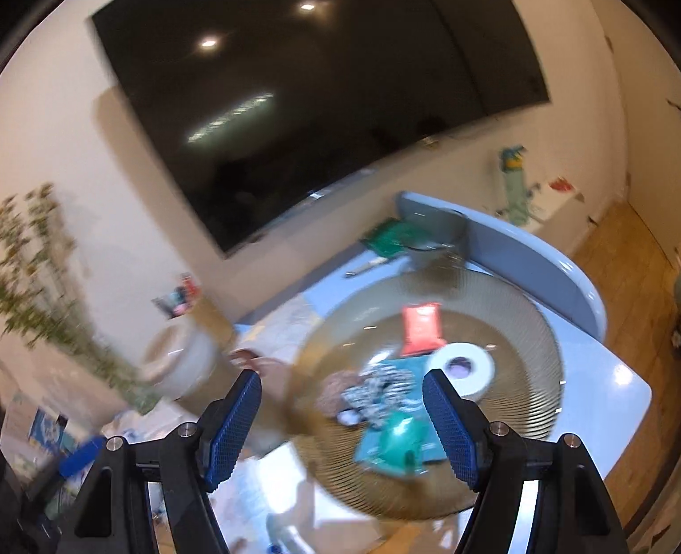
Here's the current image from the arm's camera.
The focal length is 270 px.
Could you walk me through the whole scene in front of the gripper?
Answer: A large round see-through bowl holding a few small items sits on a cluttered pale table, with the black gripper fingers reaching in from the bottom. Behind the table, a big dark screen is mounted on a light wall, and there is a leafy plant on the left. A wooden floor and a door are visible on the right.
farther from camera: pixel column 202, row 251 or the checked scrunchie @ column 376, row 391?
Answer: Pixel column 202, row 251
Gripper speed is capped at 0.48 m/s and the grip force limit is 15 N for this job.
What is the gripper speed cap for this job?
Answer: The gripper speed is capped at 0.48 m/s.
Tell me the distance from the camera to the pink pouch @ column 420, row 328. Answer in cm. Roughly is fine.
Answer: ~31 centimeters
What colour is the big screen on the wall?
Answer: The screen is black.
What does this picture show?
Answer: It shows a gripper over a table with a large see-through bowl of small items, in a room with a screen mounted on the wall.
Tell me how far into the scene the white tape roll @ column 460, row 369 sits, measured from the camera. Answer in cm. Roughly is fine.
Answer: ~25 centimeters
